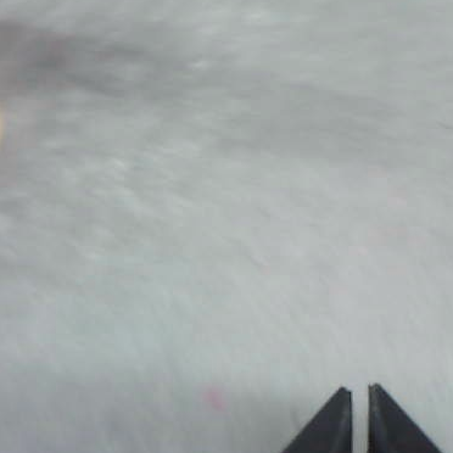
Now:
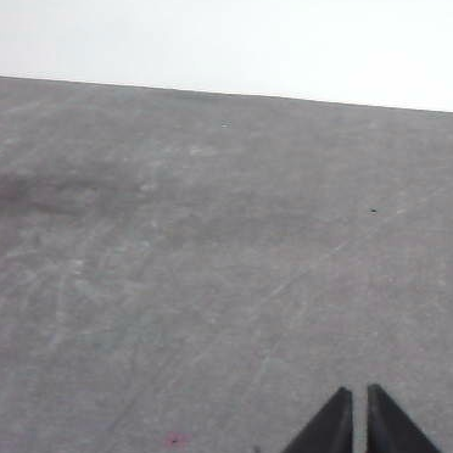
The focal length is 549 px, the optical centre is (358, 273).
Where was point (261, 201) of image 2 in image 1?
[323, 100]
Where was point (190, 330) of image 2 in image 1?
[238, 268]
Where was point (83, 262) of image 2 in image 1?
[127, 164]
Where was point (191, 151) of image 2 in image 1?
[249, 17]
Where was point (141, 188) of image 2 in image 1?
[192, 66]
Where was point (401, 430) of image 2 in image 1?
on the gripper
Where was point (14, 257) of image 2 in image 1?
[54, 148]
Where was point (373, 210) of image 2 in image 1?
[449, 126]
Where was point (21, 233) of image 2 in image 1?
[61, 116]
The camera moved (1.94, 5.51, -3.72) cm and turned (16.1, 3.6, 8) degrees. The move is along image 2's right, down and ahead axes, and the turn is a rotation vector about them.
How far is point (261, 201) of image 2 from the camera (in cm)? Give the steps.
In image 1: (323, 100)
Lens distortion: small
Without the rotation = (323, 100) rotated by (-16.1, -3.6, -8) degrees = (278, 267)
Parallax in y = 267 − 201 = 66 px
Pixels from centre = 267 − 273 = -6 px
Depth = (focal length × move down − pixels from centre × move ahead) ÷ parallax = (549 × 5.51 − (-6) × (-3.72)) ÷ 66 = (3024.99 − 22.32) ÷ 66 = 3002.67 ÷ 66 = 45.5 cm
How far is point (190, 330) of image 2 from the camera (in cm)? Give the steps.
In image 1: (238, 268)
Lens distortion: small
Without the rotation = (238, 268) rotated by (-16.1, -3.6, -8) degrees = (207, 448)
Parallax in y = 448 − 330 = 118 px
Pixels from centre = 448 − 273 = 175 px
Depth = (focal length × move down − pixels from centre × move ahead) ÷ parallax = (549 × 5.51 − 175 × (-3.72)) ÷ 118 = (3024.99 − (-651)) ÷ 118 = 3675.99 ÷ 118 = 31.2 cm
